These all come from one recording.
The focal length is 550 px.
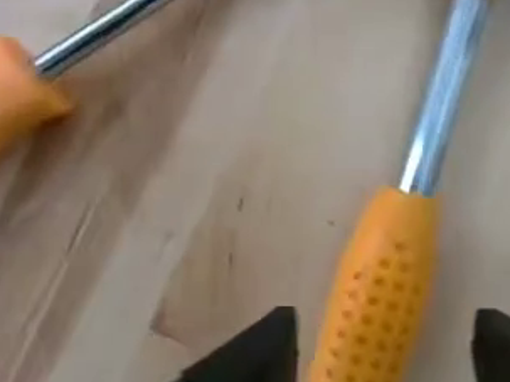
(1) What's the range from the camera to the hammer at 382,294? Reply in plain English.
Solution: The camera is 4.5 inches from the hammer at 382,294.
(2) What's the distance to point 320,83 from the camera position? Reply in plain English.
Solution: Close to 5.5 inches.
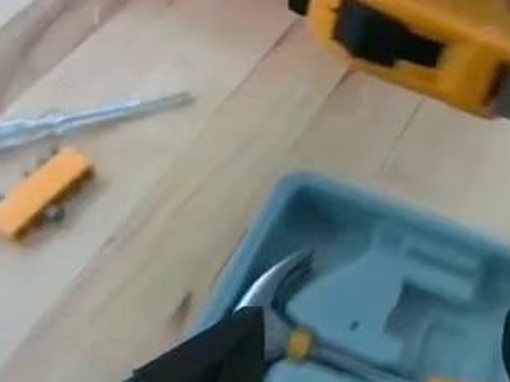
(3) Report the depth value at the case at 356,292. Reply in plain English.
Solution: Close to 8.7 inches.
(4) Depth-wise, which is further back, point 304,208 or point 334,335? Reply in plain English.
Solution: It would be point 304,208.
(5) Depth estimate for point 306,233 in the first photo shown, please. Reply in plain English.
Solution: 5.4 inches.
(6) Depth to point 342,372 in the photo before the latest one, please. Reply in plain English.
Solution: Maybe 4.5 inches.
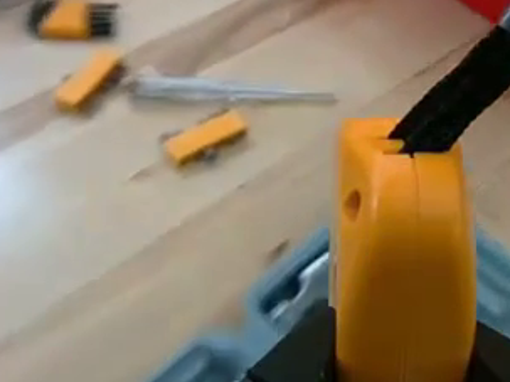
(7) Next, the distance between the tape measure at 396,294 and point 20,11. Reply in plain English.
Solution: About 16.7 inches apart.
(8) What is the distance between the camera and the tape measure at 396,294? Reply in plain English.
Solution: Estimated at 3.0 inches.
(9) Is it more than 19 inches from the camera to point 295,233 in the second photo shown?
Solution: no
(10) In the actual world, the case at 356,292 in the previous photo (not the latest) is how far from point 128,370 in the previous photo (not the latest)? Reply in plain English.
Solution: About 3.9 inches, straight-line.
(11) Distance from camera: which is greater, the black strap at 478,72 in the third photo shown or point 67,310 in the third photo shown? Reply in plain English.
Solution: point 67,310 in the third photo shown
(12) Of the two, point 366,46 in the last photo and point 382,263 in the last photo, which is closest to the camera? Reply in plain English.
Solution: That would be point 382,263 in the last photo.
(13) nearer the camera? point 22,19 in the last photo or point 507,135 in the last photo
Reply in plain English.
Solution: Point 507,135 in the last photo.
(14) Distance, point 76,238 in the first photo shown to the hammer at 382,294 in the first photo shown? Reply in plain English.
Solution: The distance is about 3.1 inches.
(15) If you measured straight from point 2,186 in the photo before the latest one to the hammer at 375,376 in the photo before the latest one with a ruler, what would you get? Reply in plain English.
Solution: I'd say 7.7 inches.
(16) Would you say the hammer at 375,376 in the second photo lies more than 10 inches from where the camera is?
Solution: no
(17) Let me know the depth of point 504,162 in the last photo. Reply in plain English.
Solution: I'd say 13.2 inches.
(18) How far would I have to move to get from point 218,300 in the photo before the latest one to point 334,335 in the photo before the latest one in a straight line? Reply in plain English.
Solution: 1.9 inches or so.
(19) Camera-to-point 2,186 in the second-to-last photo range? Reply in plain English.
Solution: It's roughly 11.1 inches from the lens.
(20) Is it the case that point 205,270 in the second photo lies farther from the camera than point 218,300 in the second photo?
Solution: yes
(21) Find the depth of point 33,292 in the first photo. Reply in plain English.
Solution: Point 33,292 in the first photo sits about 5.7 inches away.
